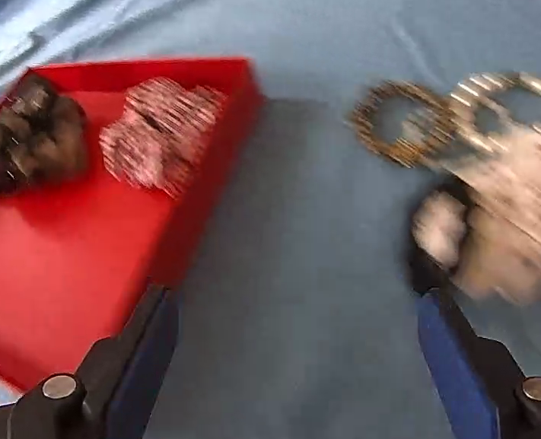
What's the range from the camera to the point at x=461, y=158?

It's roughly 0.237 m from the lens.

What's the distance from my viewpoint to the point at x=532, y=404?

0.069 m, roughly.

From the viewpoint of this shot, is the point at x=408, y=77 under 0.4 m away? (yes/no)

yes

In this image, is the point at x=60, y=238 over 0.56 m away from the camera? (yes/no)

no

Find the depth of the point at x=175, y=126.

Around 0.272 m.

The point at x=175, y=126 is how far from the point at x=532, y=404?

roughly 0.244 m

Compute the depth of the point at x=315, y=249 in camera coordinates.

0.238 m from the camera.

